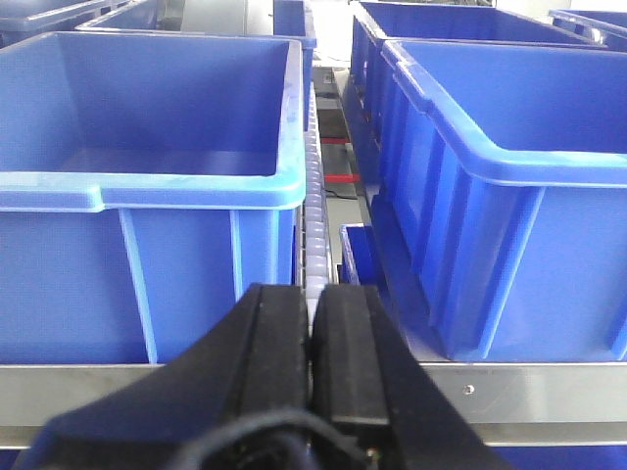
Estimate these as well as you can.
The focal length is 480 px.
**Work out how far the roller strip seen at (313, 216) is from the camera's viewpoint.
A) 578 mm
B) 1191 mm**
A

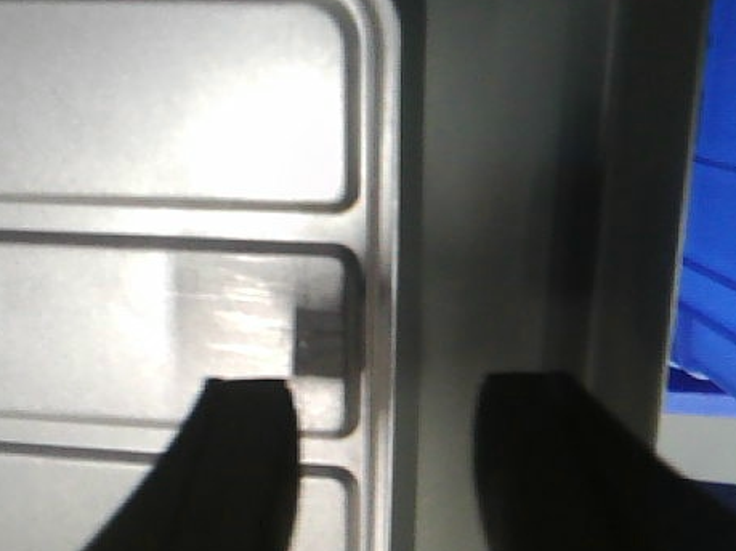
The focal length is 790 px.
**Work out how far pixel (624, 13) is from the camera's viewpoint.
A) 132 mm
B) 46 mm
C) 78 mm
D) 27 mm**
A

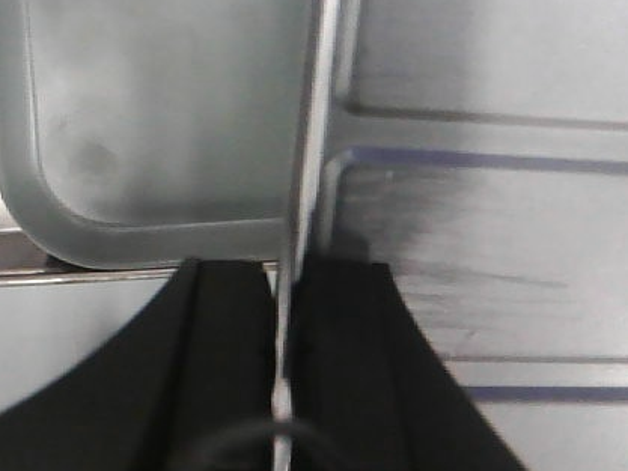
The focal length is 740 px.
**Work out how far the silver tray seen at (560, 51) is from the camera's viewpoint.
A) 30 mm
B) 77 mm
C) 124 mm
D) 48 mm**
C

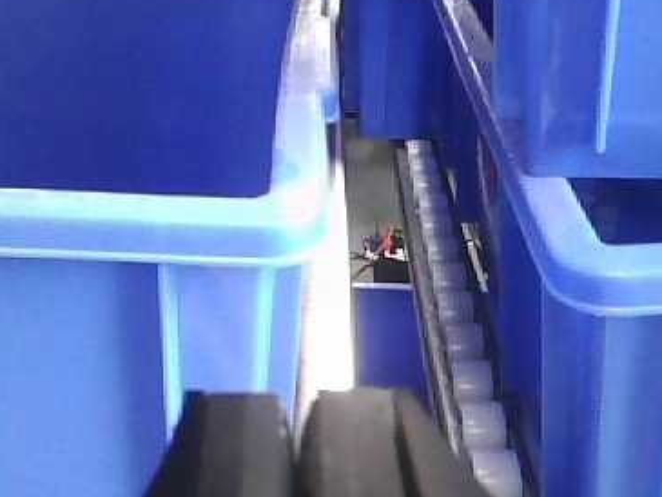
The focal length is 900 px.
**Work out how far the crate seen at (17, 164) is from the camera's viewpoint.
A) 861 mm
B) 580 mm**
B

